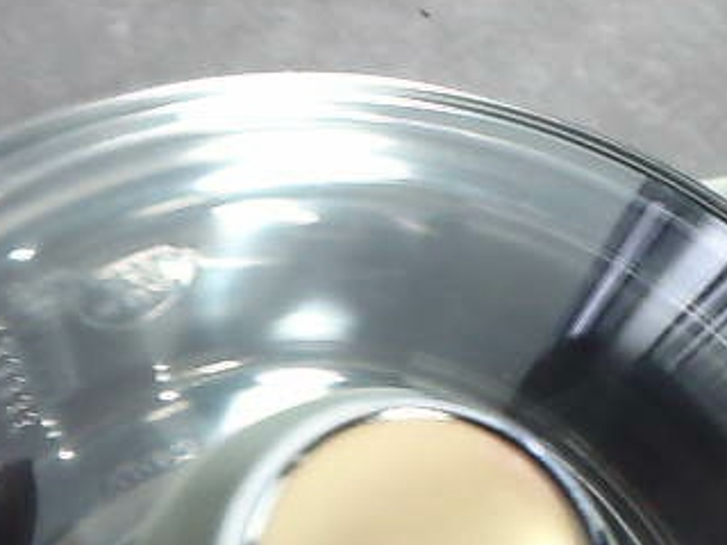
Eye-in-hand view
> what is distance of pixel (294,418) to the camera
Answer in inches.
5.3 in
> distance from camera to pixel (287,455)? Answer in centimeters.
12.4 cm
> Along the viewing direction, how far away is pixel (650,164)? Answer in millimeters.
227 mm
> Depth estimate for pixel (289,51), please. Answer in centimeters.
41.0 cm
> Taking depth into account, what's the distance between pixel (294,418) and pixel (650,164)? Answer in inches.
5.0 in
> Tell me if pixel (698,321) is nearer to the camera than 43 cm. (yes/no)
yes
